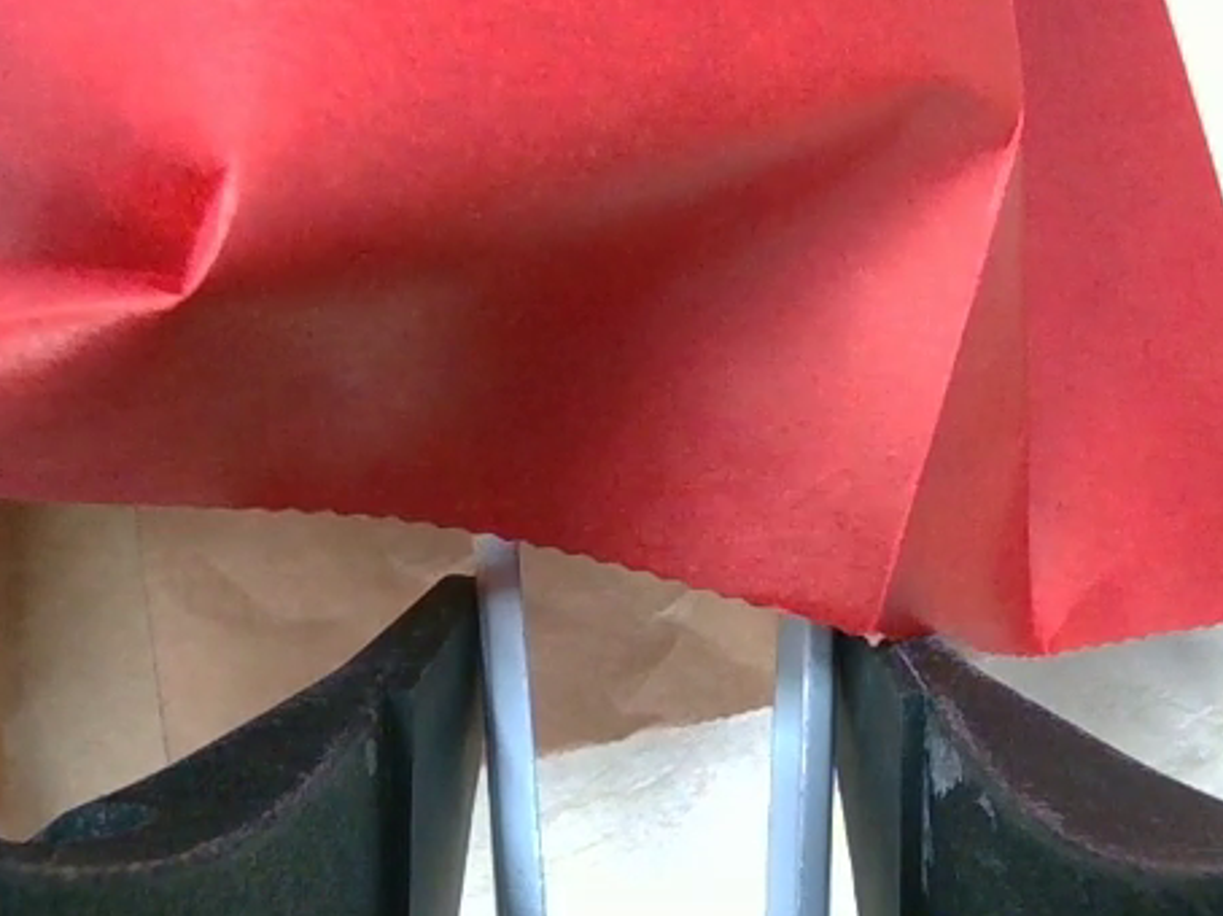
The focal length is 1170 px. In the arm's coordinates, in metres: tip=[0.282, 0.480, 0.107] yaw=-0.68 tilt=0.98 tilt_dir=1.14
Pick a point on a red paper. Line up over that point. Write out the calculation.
Red paper: pixel (567, 181)
Spot straight below the gripper: (818, 568)
Offset right in the picture ≈ 0.017 m (measured parallel to the ground, though from here the point appears left of the landing spot)
Offset up in the picture ≈ 0.035 m
Picture right, in the arm's axes = (cos(yaw), sin(yaw)) = (cos(-0.68), sin(-0.68)) = (0.778, -0.629)
Picture up, in the arm's axes = (-sin(yaw), cos(yaw)) = (0.629, 0.778)
Move = offset right × picture right + offset up × picture up = 0.017 × (0.778, -0.629) + 0.035 × (0.629, 0.778) = (0.035, 0.017) m
Goal = tip + move = (0.282, 0.480) + (0.035, 0.017) = (0.317, 0.497) m
Distance to move = √(0.035² + 0.017²) = 0.039 m
Lined up before moving (within 0.02 m)? 0.039 ≥ 0.02, so no
